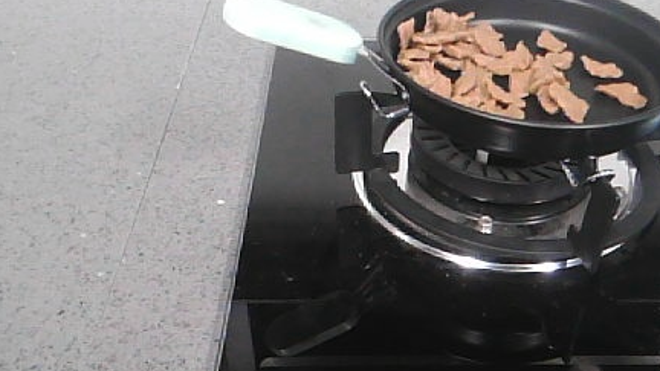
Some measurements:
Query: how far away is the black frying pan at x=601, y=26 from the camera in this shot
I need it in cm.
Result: 44.0 centimeters
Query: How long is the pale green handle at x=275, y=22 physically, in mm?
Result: 63 millimeters
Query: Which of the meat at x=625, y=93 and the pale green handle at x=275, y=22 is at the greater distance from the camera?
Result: the meat
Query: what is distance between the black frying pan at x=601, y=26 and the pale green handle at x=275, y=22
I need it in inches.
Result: 8.1 inches
